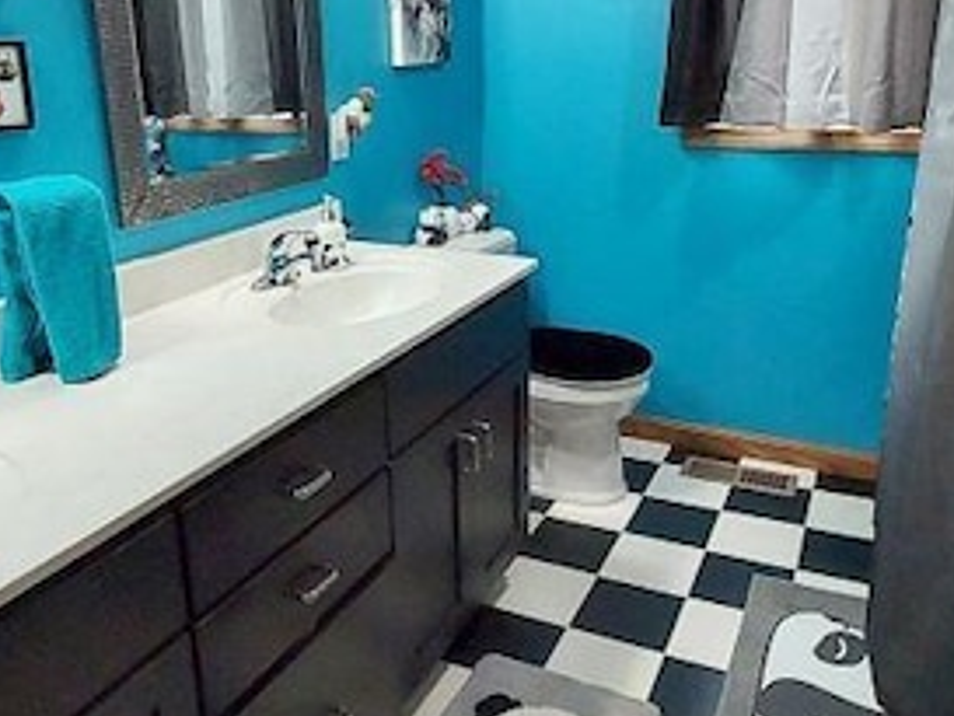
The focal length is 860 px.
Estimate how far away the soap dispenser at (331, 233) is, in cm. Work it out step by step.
Opposite edges: (326, 195), (329, 271)
Real span ≈ 16.1 cm
Span in the image = √((329 - 326)² + (271 - 195)²) = 76 px
Distance = focal length × real span / span in the image = 860 × 16.1 / 76 = 182.2 cm
